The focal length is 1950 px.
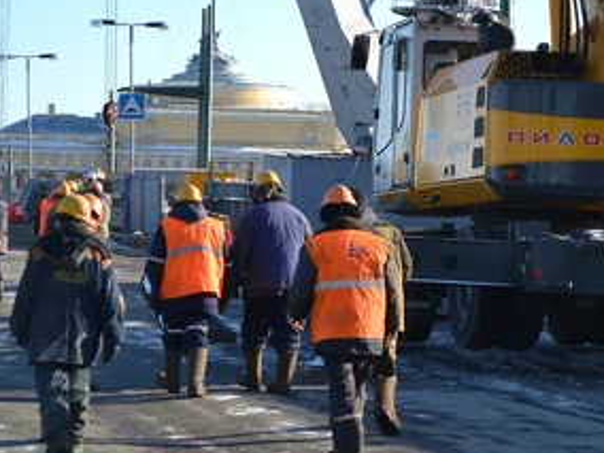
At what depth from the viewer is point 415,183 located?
19.7m

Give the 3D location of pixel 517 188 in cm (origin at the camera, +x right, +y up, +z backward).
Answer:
(187, 33, -1688)

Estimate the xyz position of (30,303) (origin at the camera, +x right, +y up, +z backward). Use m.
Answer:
(-1.58, -0.45, -11.42)

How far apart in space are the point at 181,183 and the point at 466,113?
3689 millimetres

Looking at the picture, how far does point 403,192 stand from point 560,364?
276cm

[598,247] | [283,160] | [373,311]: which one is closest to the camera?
[373,311]

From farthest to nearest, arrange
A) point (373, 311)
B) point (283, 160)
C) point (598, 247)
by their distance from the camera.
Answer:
point (283, 160), point (598, 247), point (373, 311)

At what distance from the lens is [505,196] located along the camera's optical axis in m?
17.1

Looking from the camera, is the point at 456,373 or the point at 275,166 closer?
the point at 456,373

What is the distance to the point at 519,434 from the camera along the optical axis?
1296cm

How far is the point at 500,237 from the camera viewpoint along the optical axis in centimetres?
1861

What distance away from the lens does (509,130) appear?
16.8 metres

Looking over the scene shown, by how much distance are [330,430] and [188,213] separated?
3276 mm

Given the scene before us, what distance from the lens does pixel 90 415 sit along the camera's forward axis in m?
14.0

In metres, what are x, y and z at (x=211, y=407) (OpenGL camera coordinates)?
(-0.67, -1.34, -14.52)

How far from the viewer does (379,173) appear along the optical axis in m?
21.4

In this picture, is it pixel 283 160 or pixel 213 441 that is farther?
pixel 283 160

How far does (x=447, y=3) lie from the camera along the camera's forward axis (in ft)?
79.9

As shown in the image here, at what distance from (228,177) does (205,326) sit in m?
24.2

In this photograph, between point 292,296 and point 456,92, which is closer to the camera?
point 292,296

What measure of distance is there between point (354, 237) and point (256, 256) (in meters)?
3.71

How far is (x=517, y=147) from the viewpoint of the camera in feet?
55.1

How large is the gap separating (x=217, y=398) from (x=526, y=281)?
3.31 metres
